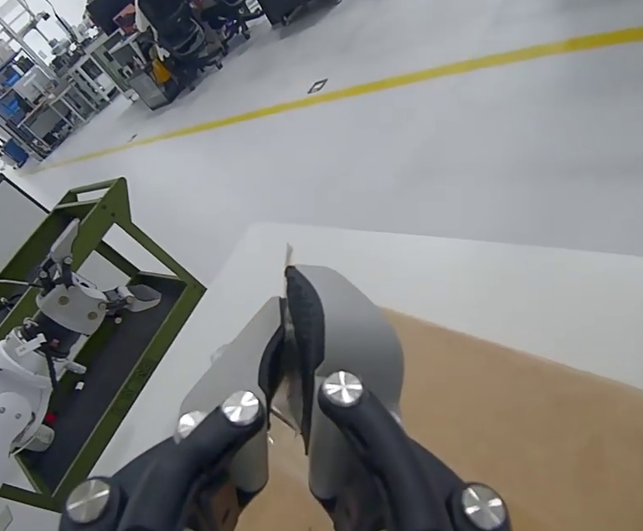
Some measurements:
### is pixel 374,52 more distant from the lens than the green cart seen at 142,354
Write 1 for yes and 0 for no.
1

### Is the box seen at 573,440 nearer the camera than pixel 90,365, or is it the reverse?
box seen at 573,440

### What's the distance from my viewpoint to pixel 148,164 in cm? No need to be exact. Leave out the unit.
316

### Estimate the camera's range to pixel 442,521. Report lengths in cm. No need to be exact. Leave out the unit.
6

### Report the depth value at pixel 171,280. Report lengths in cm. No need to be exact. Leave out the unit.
111

